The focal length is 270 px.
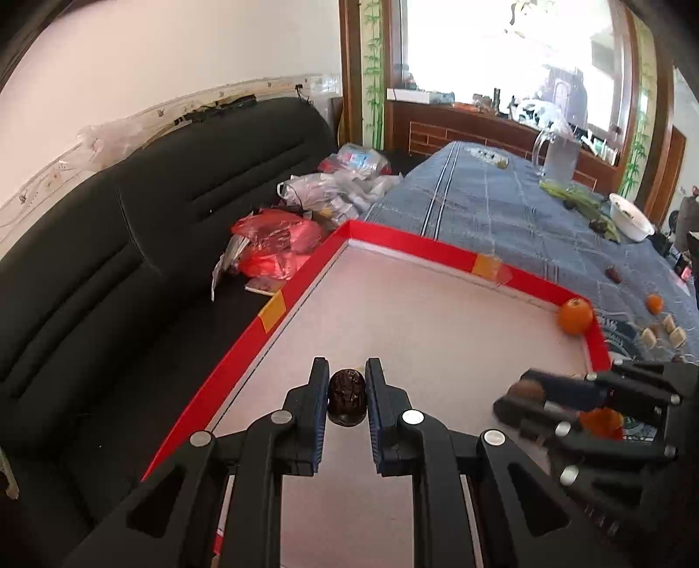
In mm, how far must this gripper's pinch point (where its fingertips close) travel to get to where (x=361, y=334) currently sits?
54

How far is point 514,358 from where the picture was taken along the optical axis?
168 mm

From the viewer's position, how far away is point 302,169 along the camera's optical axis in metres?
0.990

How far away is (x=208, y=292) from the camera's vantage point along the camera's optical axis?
0.712 meters

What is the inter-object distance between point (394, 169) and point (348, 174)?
0.785 feet

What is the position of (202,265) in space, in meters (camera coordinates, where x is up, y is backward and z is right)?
(0.086, -0.687, -0.410)

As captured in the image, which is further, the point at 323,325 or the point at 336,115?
the point at 336,115

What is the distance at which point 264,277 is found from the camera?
0.703 meters

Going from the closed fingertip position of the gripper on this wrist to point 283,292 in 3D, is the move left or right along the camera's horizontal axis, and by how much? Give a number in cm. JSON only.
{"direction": "left", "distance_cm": 4.1}

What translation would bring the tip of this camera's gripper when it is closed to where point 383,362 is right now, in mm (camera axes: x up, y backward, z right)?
(-7, -36, 24)

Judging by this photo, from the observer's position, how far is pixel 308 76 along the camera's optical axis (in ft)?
3.745

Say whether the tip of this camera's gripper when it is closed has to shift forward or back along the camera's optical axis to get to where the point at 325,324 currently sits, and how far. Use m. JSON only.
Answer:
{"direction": "forward", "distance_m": 0.057}

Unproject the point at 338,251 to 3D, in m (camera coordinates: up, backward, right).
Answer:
(0.040, -0.238, -0.007)

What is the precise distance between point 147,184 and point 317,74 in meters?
1.242

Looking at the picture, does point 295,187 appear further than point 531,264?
Yes

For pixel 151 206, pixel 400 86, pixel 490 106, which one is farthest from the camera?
pixel 400 86

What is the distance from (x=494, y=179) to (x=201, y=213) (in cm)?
77.3

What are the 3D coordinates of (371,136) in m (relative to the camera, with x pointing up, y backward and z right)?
(0.936, -1.381, 0.146)

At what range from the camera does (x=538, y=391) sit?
0.106m

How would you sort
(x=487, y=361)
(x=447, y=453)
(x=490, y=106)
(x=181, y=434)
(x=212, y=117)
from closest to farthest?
(x=447, y=453) < (x=181, y=434) < (x=487, y=361) < (x=212, y=117) < (x=490, y=106)

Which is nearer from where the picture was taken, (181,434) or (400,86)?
(181,434)

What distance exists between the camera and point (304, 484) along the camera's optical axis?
11.0cm

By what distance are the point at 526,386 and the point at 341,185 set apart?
0.831 m

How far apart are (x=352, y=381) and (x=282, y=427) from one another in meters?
0.041

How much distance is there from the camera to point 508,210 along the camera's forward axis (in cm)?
35.1

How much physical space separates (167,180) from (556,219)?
933 mm

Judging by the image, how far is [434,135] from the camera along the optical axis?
42.20 inches
